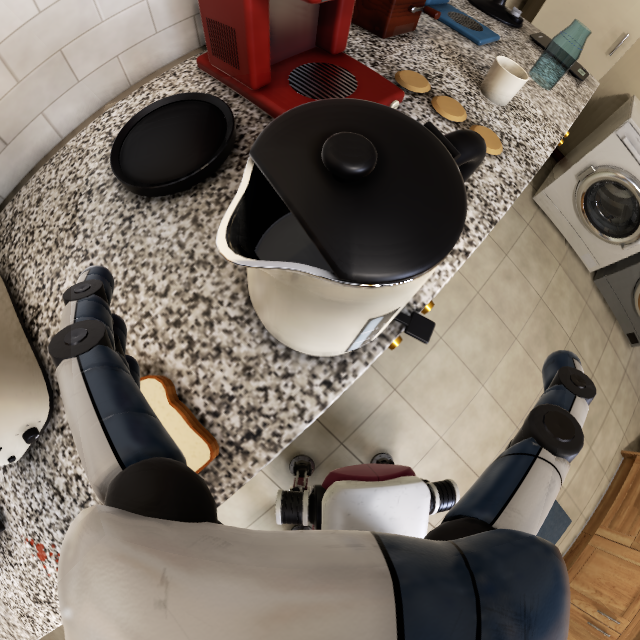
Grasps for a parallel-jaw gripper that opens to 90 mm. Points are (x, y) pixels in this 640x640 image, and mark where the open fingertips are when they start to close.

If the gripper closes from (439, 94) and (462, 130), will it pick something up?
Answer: Yes

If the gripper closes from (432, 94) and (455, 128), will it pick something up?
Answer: Yes

